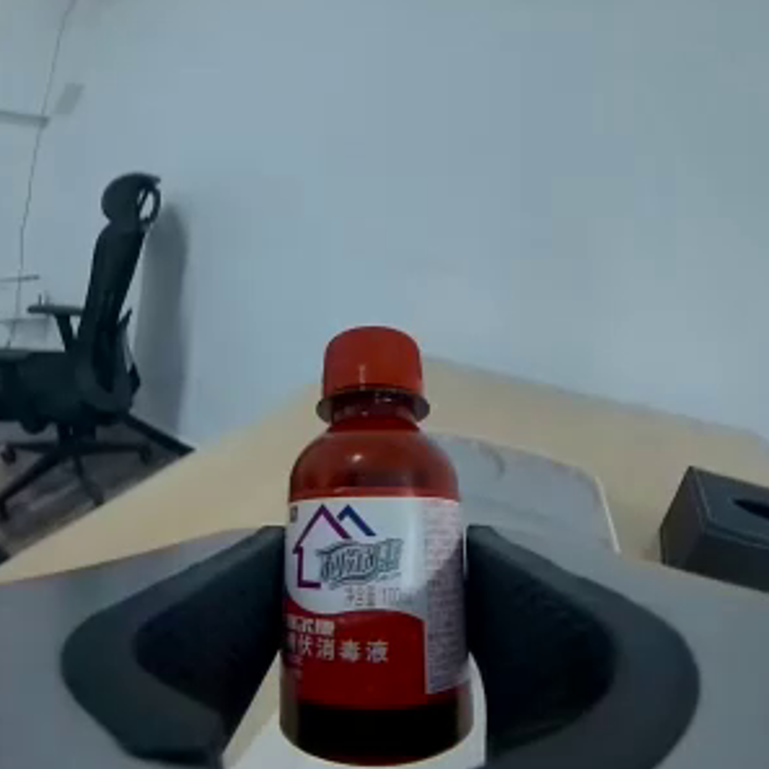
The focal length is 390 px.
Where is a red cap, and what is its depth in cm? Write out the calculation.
Location: (366, 358)
Edge pixels: (323, 373), (419, 370)
Apparent size = √((419 − 323)² + (373 − 370)²) = 96 px
Physical size ≈ 2.6 cm
Depth = focal length × physical size / apparent size = 390 × 2.6 / 96 = 10.6 cm
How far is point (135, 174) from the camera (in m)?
1.028
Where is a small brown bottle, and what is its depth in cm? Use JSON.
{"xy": [376, 690], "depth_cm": 6.6}
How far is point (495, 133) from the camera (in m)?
0.881
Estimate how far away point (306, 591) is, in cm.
7.7
